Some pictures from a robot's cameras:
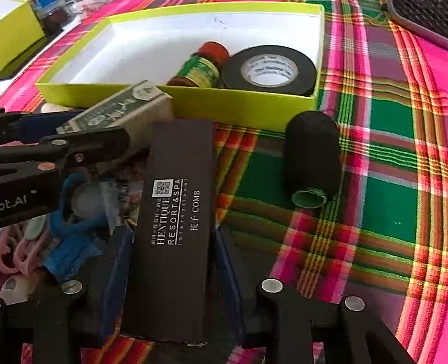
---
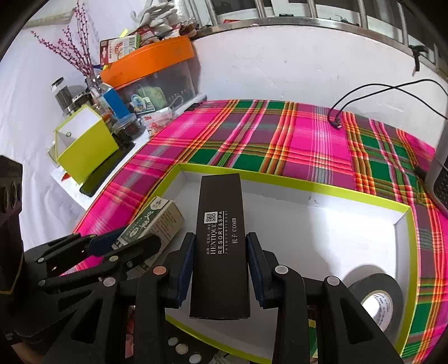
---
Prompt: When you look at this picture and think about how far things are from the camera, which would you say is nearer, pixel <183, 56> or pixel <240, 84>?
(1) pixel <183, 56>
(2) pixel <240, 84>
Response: 1

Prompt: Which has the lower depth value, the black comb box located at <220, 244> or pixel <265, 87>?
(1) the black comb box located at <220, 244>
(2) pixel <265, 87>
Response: 1

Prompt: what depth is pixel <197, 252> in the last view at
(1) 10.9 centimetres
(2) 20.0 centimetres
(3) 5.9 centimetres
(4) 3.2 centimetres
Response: 1

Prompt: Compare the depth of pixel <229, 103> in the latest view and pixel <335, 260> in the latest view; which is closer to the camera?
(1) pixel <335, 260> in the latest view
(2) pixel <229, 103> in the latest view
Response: 1

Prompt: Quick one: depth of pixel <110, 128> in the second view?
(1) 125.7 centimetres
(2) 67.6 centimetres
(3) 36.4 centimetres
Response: 3

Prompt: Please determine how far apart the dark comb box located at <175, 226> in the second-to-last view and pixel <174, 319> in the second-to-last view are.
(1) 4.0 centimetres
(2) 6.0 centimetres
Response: 1

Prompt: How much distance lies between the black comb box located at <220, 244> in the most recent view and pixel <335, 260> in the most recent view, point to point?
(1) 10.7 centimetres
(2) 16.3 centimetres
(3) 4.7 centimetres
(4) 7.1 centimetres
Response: 1

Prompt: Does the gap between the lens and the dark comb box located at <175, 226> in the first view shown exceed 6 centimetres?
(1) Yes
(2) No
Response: 1

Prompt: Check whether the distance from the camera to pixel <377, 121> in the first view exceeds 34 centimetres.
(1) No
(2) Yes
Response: 1

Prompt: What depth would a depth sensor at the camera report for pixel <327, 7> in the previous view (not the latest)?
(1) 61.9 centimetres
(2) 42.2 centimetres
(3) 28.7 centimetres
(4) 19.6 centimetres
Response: 3

